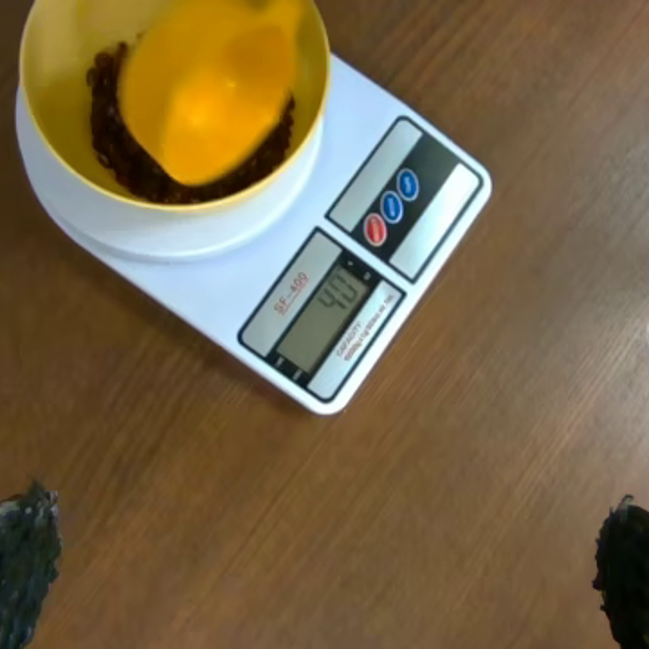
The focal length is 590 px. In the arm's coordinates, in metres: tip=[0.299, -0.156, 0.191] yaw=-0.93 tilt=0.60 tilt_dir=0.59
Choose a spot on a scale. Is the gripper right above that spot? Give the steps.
Scale: at (294, 276)
Where the gripper would land: (321, 451)
Gap right in the image ≈ -0.014 m
Gap up in the image ≈ 0.083 m
Image right, in the arm's axes = (cos(yaw), sin(yaw)) = (cos(-0.93), sin(-0.93)) = (0.598, -0.802)
Image up, in the arm's axes = (-sin(yaw), cos(yaw)) = (0.802, 0.598)
Move = gap right · image right + gap up · image up = -0.014 · (0.598, -0.802) + 0.083 · (0.802, 0.598) = (0.058, 0.061) m
Target = tip + move = (0.299, -0.156) + (0.058, 0.061) = (0.357, -0.095) m
Distance to move = √(0.058² + 0.061²) = 0.084 m
Lined up (within 0.02 m)? 0.084 ≥ 0.02, so no
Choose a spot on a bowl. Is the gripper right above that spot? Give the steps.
Bowl: at (74, 27)
Where the gripper would land: (321, 451)
Gap right in the image ≈ -0.106 m
Gap up in the image ≈ 0.175 m
Image right, in the arm's axes = (cos(yaw), sin(yaw)) = (cos(-0.93), sin(-0.93)) = (0.598, -0.802)
Image up, in the arm's axes = (-sin(yaw), cos(yaw)) = (0.802, 0.598)
Move = gap right · image right + gap up · image up = -0.106 · (0.598, -0.802) + 0.175 · (0.802, 0.598) = (0.077, 0.190) m
Target = tip + move = (0.299, -0.156) + (0.077, 0.190) = (0.376, 0.034) m
Distance to move = √(0.077² + 0.190²) = 0.205 m
Lined up (within 0.02 m)? 0.205 ≥ 0.02, so no
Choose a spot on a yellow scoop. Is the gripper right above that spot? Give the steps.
Yellow scoop: at (211, 69)
Where the gripper would land: (321, 451)
Gap right in the image ≈ -0.049 m
Gap up in the image ≈ 0.157 m
Image right, in the arm's axes = (cos(yaw), sin(yaw)) = (cos(-0.93), sin(-0.93)) = (0.598, -0.802)
Image up, in the arm's axes = (-sin(yaw), cos(yaw)) = (0.802, 0.598)
Move = gap right · image right + gap up · image up = -0.049 · (0.598, -0.802) + 0.157 · (0.802, 0.598) = (0.097, 0.133) m
Target = tip + move = (0.299, -0.156) + (0.097, 0.133) = (0.396, -0.023) m
Distance to move = √(0.097² + 0.133²) = 0.165 m
Lined up (within 0.02 m)? 0.165 ≥ 0.02, so no
